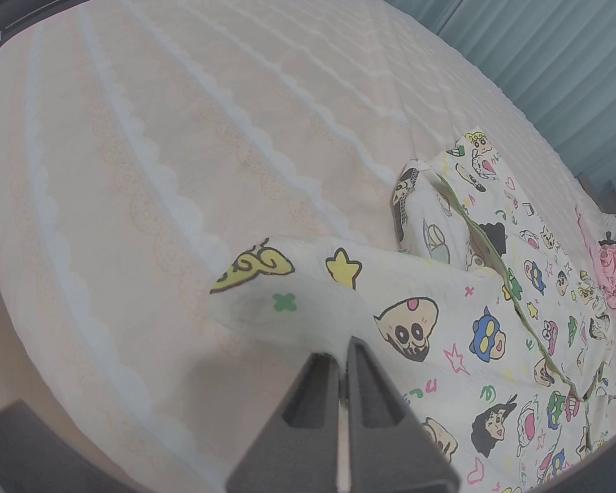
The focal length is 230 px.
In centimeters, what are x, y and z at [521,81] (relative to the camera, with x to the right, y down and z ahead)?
(111.9, -85.8, 71.8)

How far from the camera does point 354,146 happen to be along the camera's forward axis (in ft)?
0.65

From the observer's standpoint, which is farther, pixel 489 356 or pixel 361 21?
pixel 361 21

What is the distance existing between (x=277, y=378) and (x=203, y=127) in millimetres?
174

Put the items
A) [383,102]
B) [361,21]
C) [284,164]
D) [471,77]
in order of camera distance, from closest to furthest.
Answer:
[284,164] → [383,102] → [361,21] → [471,77]

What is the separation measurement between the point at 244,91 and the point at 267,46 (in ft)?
0.38

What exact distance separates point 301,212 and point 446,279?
10.3 cm

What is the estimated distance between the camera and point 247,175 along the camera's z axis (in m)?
0.15

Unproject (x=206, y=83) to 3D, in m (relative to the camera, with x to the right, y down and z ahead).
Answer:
(-0.098, -0.144, 0.176)

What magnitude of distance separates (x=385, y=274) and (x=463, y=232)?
112 millimetres

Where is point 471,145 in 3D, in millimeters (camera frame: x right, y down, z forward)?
(240, -146, 271)

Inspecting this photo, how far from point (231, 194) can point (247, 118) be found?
0.251ft

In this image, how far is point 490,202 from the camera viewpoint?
20.0 cm

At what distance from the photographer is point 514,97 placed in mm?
803

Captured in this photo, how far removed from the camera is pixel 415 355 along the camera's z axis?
0.12 metres

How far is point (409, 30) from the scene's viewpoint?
0.54 meters

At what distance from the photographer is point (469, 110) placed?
370 mm

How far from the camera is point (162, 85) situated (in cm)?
16.1

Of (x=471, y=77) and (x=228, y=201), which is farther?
(x=471, y=77)

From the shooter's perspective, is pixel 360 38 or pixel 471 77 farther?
pixel 471 77

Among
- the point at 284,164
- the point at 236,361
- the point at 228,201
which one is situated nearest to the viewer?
the point at 236,361

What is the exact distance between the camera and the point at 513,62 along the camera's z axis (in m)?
0.68

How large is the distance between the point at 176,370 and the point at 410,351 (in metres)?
0.12
